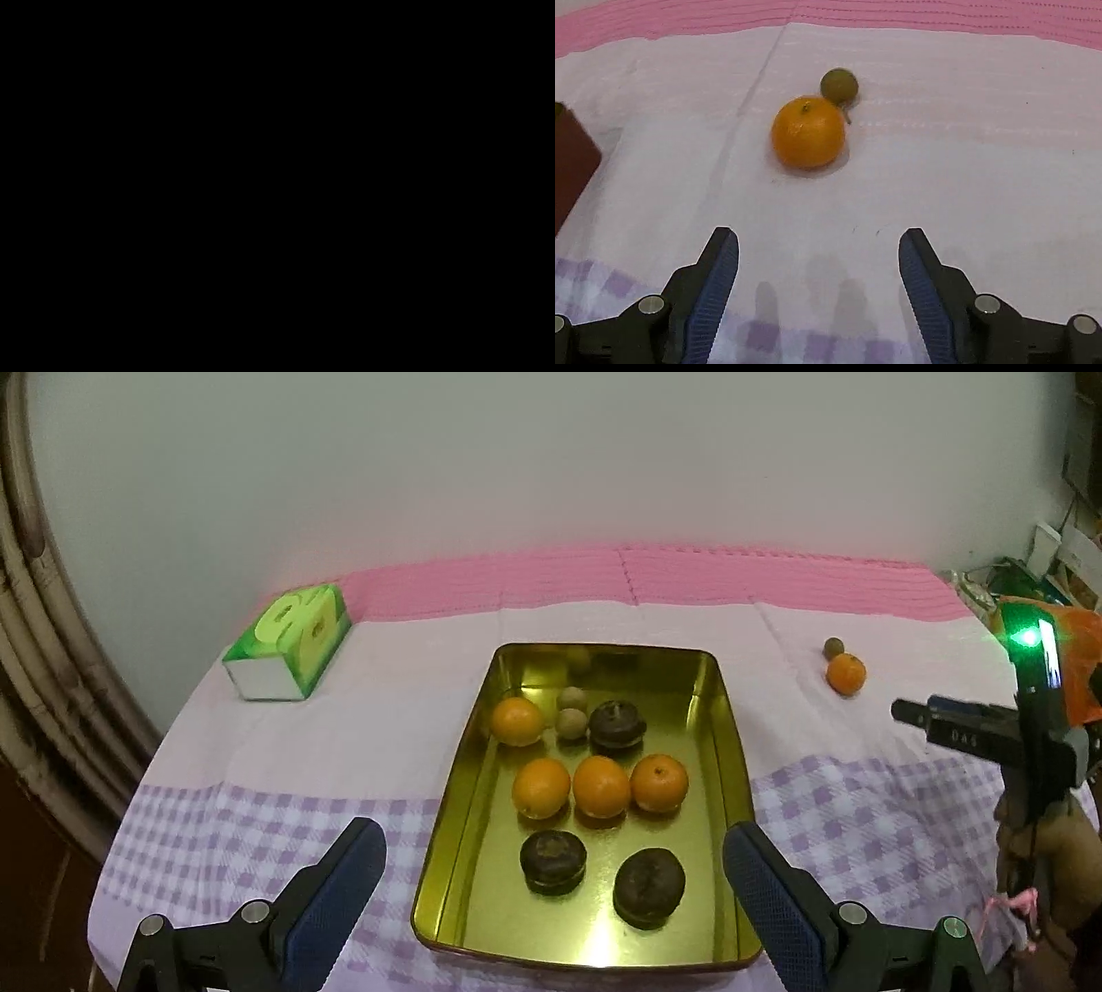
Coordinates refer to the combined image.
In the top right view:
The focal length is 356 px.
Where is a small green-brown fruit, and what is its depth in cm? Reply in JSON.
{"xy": [838, 83], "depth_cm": 21.8}
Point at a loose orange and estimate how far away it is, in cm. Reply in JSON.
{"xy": [808, 133], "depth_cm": 18.1}
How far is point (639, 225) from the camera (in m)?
0.177
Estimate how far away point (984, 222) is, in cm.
16.1
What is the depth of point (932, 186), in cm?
18.1
